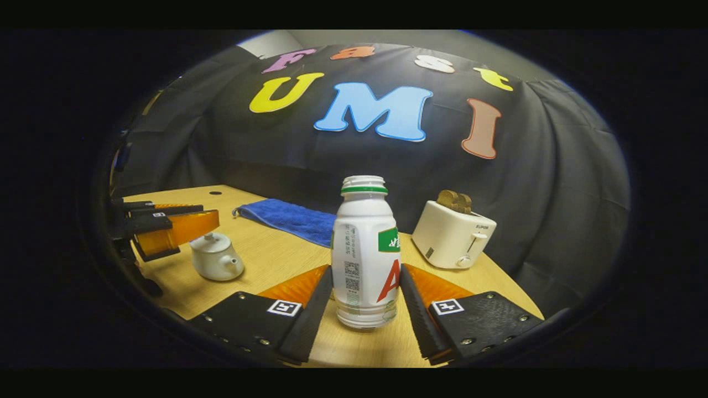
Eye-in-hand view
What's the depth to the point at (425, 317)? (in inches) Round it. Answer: 3 in.
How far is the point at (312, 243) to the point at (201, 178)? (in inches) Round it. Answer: 30 in.
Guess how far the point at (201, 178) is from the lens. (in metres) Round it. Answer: 0.64 m.
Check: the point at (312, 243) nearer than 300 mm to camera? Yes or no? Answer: No.
